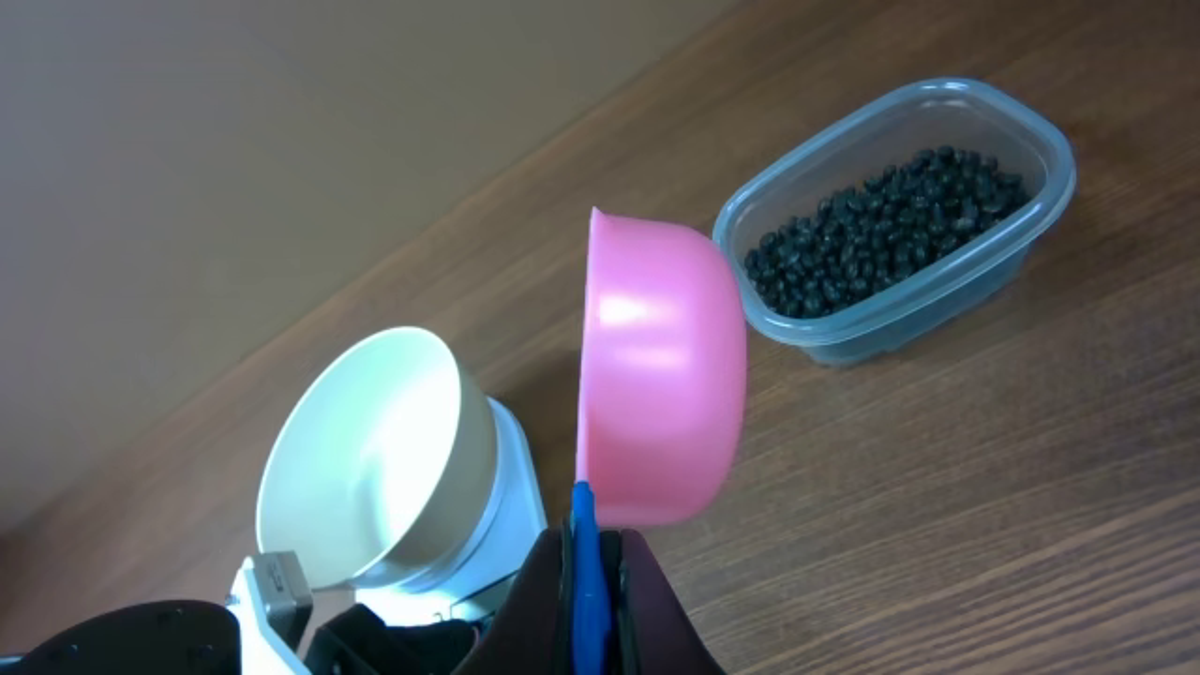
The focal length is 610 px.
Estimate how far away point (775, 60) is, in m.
0.505
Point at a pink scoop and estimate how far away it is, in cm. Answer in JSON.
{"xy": [664, 325], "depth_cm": 9.9}
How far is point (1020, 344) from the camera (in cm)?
30.5
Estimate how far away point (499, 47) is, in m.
0.542
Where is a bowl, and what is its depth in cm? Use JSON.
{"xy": [951, 111], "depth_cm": 31.8}
